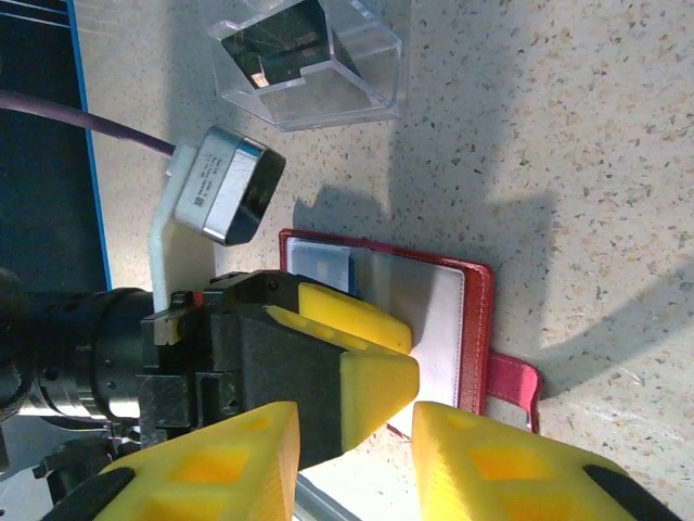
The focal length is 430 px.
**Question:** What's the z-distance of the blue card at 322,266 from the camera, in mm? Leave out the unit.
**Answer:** 251

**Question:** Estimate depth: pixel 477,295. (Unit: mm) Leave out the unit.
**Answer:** 185

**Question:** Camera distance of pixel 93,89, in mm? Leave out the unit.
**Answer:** 582

